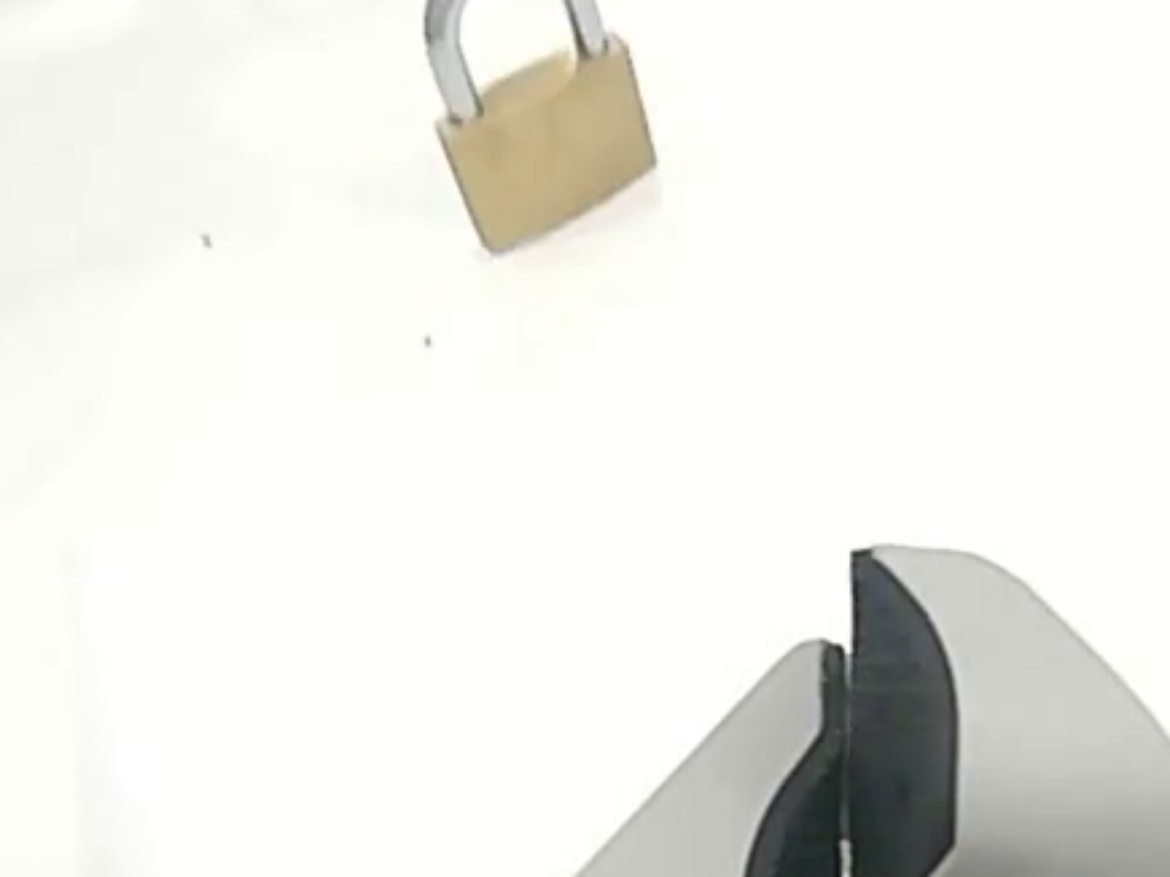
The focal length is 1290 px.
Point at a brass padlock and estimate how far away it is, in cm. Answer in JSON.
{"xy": [541, 141], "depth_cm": 27.6}
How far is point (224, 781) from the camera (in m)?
0.22
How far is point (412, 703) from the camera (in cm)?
22.8
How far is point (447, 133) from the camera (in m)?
0.27
